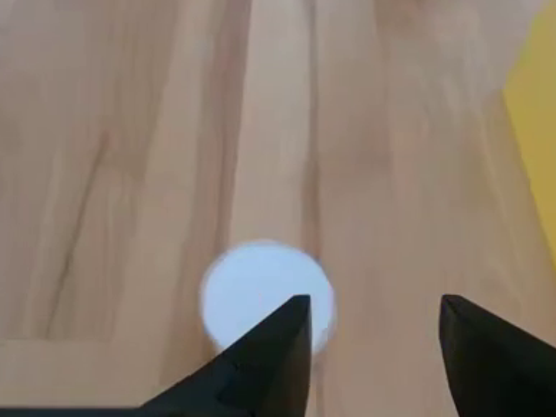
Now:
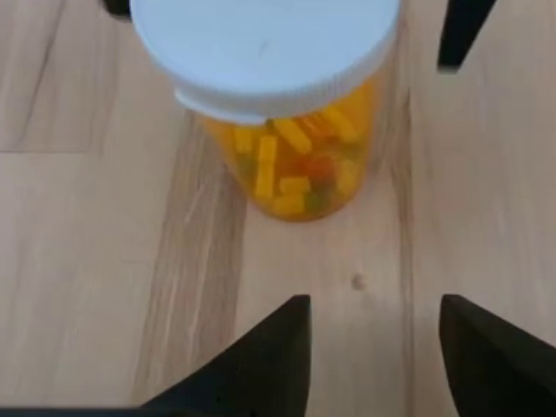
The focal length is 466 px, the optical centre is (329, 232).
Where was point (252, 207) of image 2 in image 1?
hidden
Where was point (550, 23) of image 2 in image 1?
[404, 258]
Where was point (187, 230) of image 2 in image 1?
hidden
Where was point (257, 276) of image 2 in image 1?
out of view
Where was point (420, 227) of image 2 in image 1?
[328, 394]
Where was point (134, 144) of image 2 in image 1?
[134, 331]
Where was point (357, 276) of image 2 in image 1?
out of view
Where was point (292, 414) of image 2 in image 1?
on the gripper
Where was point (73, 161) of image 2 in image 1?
[88, 344]
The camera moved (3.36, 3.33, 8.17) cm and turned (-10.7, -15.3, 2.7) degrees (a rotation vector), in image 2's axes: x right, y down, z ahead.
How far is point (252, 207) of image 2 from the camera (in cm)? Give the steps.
In image 1: hidden, so can't triangulate
Estimated depth ≈ 13.6 cm
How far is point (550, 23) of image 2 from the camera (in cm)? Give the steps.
In image 1: (404, 258)
Lens distortion: small
Corrected for the turn = (404, 258) rotated by (10.7, 15.3, -2.7) degrees = (541, 161)
Disparity in y = 161 − 23 = 138 px
Pixels from centre = 161 − 232 = -71 px
Depth = (focal length × move down − pixels from centre × move ahead) / disparity = (466 × 3.33 − (-71) × 8.17) / 138 = (1551.78 − (-580.07)) / 138 = 2131.85 / 138 = 15.4 cm
